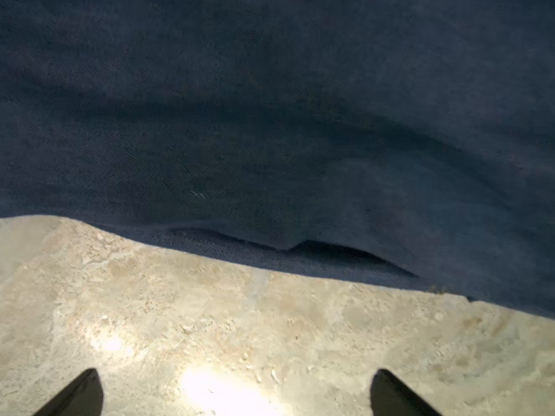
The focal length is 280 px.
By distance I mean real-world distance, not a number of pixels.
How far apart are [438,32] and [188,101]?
0.389 feet

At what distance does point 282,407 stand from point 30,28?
0.731 feet

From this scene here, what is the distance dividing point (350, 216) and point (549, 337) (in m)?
0.164

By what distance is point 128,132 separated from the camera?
0.392ft

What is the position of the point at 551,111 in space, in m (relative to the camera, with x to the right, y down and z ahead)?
(0.131, -0.044, 0.162)

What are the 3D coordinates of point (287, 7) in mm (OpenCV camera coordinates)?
(3, -84, 132)

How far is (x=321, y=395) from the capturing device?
0.170 meters

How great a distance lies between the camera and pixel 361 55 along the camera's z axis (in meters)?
0.141

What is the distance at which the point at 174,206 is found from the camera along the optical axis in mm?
124

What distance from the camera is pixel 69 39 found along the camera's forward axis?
0.378 feet

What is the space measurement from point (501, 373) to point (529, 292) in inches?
2.31

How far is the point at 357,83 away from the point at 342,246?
7.3 centimetres

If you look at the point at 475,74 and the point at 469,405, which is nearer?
the point at 475,74

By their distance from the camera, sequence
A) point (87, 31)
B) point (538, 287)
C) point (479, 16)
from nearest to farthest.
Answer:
point (87, 31)
point (479, 16)
point (538, 287)

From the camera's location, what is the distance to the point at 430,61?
146 millimetres

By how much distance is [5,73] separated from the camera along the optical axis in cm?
11.1

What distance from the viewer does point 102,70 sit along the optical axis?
12.0 centimetres

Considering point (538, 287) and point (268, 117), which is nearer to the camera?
point (268, 117)

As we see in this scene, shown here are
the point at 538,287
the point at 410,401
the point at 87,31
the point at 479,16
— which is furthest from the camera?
the point at 538,287

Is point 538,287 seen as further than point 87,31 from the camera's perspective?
Yes

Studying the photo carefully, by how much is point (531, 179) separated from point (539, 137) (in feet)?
0.064

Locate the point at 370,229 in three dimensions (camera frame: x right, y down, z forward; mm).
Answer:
(44, 10, 145)

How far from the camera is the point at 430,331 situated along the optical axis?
0.182m
